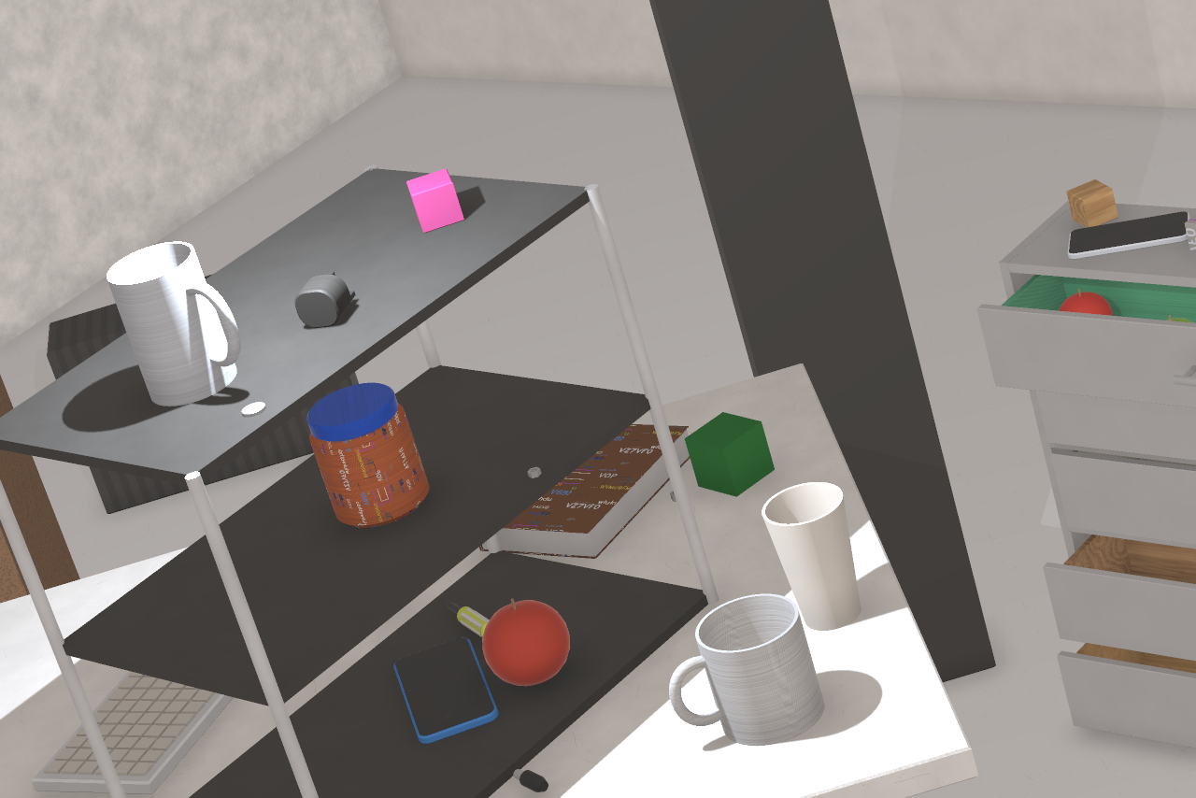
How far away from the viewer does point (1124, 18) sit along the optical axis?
596.6 cm

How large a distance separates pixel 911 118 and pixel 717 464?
129.39 inches

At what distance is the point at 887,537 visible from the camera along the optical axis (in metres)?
4.384

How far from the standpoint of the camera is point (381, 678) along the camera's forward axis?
2.949m

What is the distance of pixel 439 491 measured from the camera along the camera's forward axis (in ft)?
9.154

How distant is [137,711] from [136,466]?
0.552 m

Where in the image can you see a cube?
[434,200]

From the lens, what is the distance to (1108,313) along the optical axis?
160.60 inches

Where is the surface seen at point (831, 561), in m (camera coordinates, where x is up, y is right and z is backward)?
(-0.139, 0.199, -2.800)

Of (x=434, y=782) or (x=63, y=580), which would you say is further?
(x=63, y=580)

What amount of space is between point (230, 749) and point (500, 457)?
377 mm

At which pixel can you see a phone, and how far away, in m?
(445, 691), 2.883 m

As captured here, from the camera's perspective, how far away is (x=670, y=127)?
21.579ft

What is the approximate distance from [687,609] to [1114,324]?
1.160m

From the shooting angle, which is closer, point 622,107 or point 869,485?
point 869,485

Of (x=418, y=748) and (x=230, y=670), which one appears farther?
(x=418, y=748)

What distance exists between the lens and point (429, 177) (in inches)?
109.28

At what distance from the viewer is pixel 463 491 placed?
2.776 m

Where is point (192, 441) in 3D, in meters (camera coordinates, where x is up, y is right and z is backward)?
(-0.033, -0.312, -2.518)
